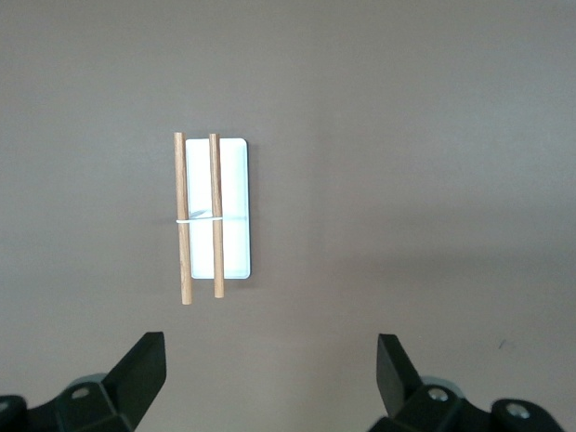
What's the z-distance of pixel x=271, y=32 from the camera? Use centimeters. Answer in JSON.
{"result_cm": 59.2}

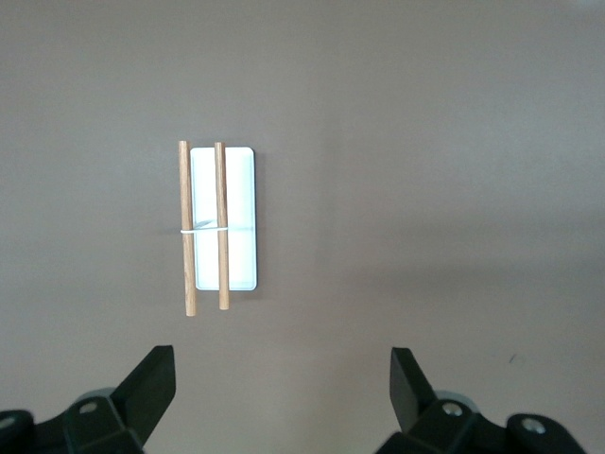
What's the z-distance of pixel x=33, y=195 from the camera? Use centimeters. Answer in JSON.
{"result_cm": 63.0}

